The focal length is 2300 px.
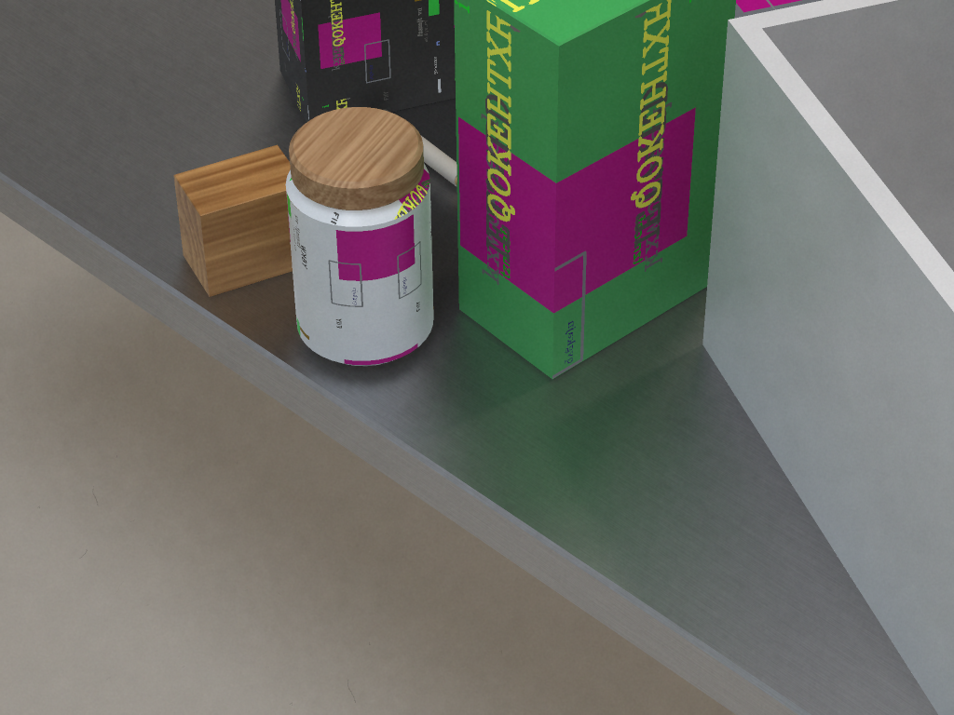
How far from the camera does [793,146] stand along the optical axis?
0.866 meters

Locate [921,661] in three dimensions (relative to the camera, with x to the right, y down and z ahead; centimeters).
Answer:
(16.7, 11.4, 86.0)

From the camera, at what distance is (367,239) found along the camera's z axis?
0.949m

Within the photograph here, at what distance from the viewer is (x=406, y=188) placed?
0.946 m

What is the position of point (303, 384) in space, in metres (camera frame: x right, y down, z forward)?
(-0.076, 0.012, 1.000)

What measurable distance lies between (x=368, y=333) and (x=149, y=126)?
0.719ft

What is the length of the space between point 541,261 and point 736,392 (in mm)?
104

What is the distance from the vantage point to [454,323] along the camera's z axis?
3.360 ft

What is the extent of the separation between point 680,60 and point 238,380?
40.88 inches

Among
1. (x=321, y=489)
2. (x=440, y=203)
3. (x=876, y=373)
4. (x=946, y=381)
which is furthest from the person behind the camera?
(x=321, y=489)

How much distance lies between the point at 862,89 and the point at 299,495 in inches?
38.00

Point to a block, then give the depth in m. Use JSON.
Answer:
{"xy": [236, 220], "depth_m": 1.018}

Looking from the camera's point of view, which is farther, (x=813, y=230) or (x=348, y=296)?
(x=348, y=296)

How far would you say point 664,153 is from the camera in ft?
3.162

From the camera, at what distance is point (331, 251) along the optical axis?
3.134ft

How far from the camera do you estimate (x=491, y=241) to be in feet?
3.224

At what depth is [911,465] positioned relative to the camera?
2.717 ft

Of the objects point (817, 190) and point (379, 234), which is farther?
point (379, 234)
